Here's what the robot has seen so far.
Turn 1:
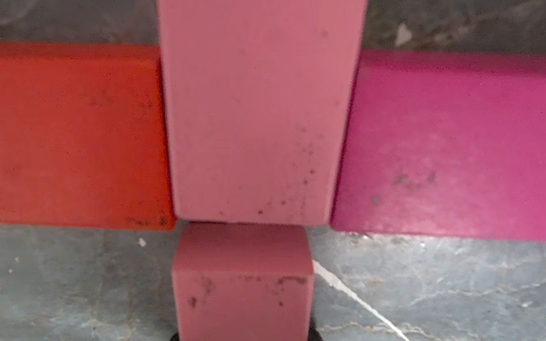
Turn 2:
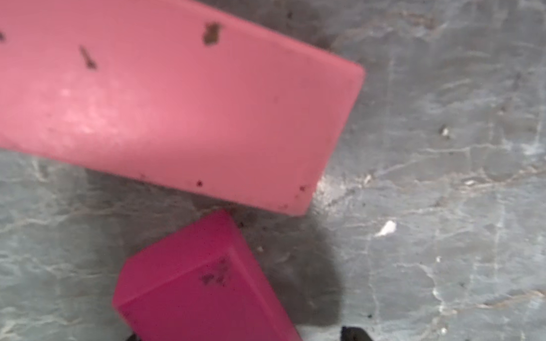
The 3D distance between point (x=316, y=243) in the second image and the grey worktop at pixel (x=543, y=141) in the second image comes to 6.4 cm.
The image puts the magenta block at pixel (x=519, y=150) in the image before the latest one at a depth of 5.6 cm.
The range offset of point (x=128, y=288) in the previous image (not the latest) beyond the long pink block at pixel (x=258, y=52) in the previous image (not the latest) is 3.9 cm.
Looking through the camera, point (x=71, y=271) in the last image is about 7.7 cm away.
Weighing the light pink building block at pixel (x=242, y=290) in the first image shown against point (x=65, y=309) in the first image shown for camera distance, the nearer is the light pink building block at pixel (x=242, y=290) in the first image shown.
